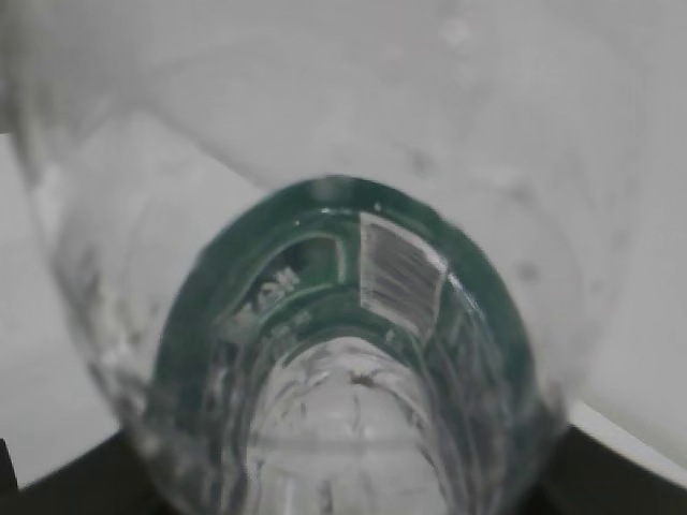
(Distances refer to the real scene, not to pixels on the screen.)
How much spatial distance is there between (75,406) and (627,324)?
16.00 inches

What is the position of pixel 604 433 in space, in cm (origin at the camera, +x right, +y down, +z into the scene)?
(20.6, 15.6, 42.4)

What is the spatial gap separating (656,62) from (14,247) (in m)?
0.55

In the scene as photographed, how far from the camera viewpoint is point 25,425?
1.199 feet

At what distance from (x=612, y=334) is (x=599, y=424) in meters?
0.08

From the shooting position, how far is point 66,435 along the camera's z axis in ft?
1.19

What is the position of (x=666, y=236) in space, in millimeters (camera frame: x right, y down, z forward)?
(211, -1, 351)

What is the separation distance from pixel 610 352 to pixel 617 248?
85 mm

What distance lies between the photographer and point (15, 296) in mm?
465

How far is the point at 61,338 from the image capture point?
0.43 metres

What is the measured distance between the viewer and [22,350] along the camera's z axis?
0.42 meters

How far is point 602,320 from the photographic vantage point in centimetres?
39.9

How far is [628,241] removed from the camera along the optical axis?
371 millimetres

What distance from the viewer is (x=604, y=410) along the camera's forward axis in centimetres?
42.9

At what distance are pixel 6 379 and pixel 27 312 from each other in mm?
74

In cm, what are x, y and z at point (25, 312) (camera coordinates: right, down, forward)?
(-27.3, 6.3, 45.1)

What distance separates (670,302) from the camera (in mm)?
365

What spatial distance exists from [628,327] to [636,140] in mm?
137
